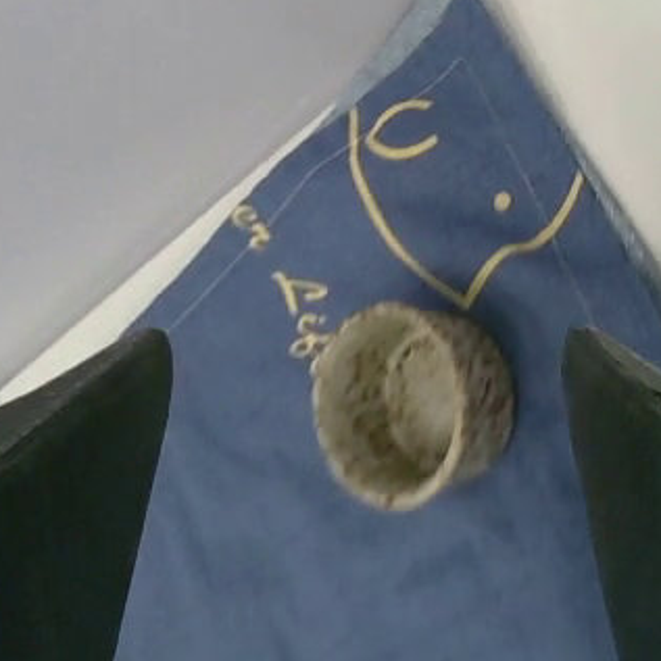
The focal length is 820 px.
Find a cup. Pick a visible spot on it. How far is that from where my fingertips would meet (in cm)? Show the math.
Where the fingertips would meet: at (365, 345), depth: about 14.9 cm
Cup: at (411, 405), depth: about 32.0 cm
Ahead = object depth - fingertip depth = 32.0 - 14.9 = 17.1 cm
Right of the fingertips: about 1.4 cm
Down from the fingertips: about 4.7 cm
Straight-line distance = sqrt(ahead^2 + right^2 + down^2) = sqrt(17.1^2 + 1.4^2 + 4.7^2) = 17.8 cm
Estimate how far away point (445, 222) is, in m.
0.327
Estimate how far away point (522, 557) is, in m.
0.292
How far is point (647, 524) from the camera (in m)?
0.106
